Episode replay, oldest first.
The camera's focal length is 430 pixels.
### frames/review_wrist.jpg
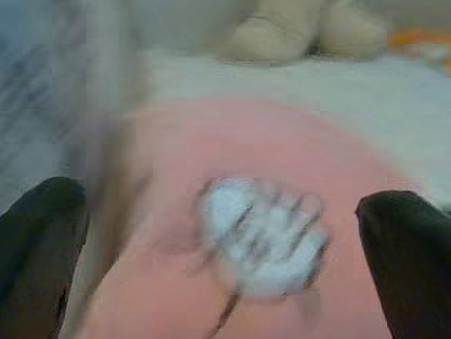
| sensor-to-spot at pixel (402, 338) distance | 8.9 centimetres |
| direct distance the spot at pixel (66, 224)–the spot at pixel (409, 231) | 6.9 centimetres |
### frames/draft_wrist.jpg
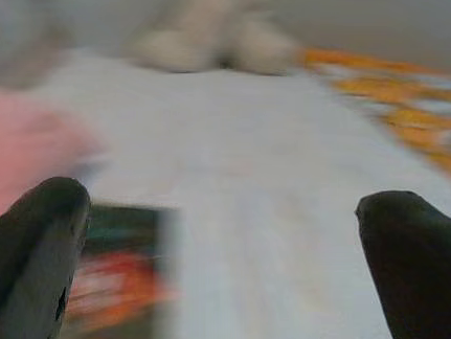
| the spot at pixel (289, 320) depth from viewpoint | 39.0 centimetres |
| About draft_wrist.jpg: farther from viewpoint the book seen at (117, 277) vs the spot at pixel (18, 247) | The book seen at (117, 277) |
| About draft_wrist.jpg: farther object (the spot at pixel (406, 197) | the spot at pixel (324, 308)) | The spot at pixel (324, 308) |
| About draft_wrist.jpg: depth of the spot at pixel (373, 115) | 95.3 centimetres |
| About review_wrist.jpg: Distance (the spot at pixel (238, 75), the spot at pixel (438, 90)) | 43.0 centimetres |
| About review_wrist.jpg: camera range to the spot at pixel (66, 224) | 8.8 centimetres |
